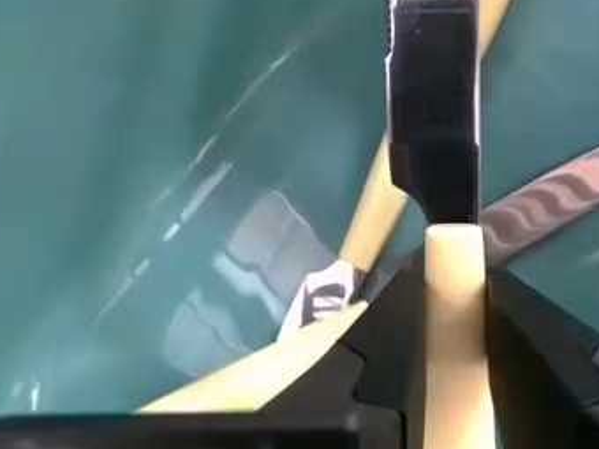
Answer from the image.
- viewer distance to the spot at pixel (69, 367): 0.181 m
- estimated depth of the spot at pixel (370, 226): 0.161 m
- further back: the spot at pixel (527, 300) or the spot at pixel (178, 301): the spot at pixel (178, 301)
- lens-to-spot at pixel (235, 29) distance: 0.160 m
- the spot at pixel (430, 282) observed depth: 0.097 m
